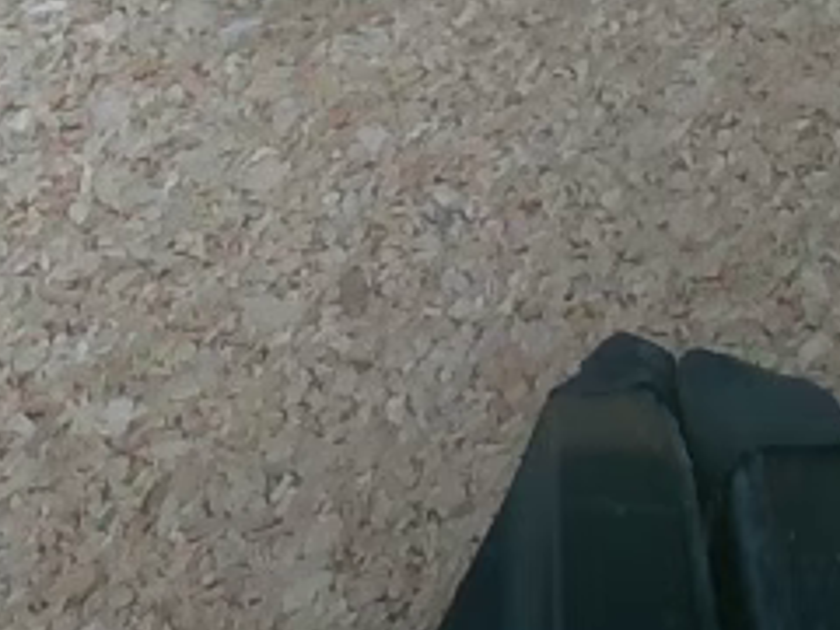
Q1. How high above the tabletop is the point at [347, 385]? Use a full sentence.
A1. Relative to the tabletop, the height of the point at [347, 385] is 0.0 cm.

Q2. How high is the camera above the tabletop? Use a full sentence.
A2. The camera is 9.6 cm above the tabletop.

